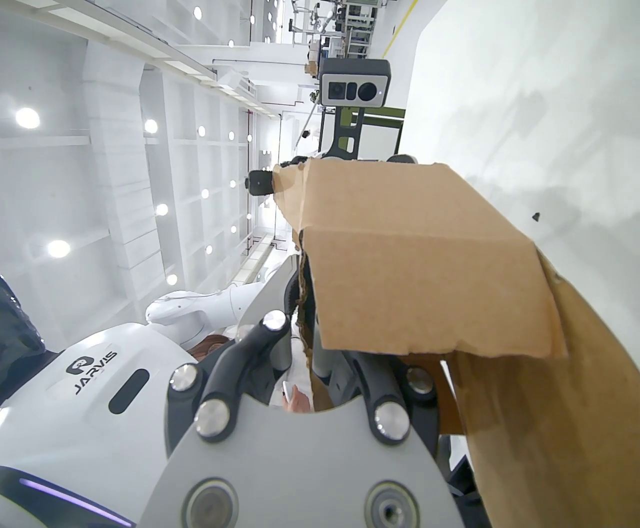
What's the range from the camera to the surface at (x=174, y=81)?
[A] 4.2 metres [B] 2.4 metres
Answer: [A]
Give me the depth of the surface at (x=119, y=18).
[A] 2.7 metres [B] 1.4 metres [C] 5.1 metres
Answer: [A]
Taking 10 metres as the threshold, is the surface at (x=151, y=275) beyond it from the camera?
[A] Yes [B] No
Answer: [B]
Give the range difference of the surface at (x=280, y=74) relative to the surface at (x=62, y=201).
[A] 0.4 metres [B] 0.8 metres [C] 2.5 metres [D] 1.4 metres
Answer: [D]
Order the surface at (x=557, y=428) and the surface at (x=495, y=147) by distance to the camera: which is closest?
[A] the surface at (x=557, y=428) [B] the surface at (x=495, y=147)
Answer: [A]
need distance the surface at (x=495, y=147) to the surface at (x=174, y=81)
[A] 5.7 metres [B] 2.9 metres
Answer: [A]
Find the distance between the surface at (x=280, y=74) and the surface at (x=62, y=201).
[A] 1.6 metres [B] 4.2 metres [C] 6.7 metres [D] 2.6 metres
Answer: [B]
